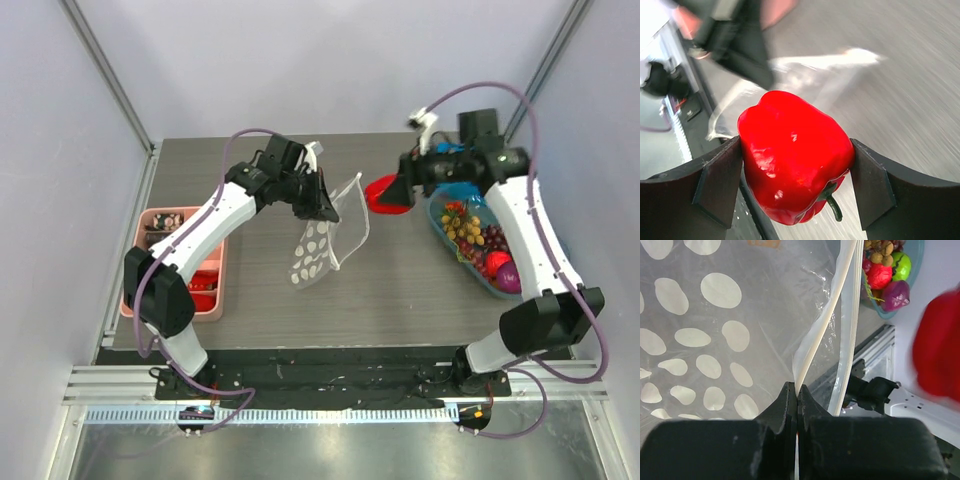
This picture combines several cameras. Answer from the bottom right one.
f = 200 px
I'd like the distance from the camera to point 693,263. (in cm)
It's 25 cm away.
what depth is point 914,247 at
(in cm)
Roughly 52 cm.
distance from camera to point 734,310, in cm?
Estimated at 29 cm.
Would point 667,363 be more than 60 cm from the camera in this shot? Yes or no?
No
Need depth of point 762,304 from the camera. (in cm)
Approximately 31 cm.
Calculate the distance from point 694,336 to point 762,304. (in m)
Somewhere around 0.11 m.
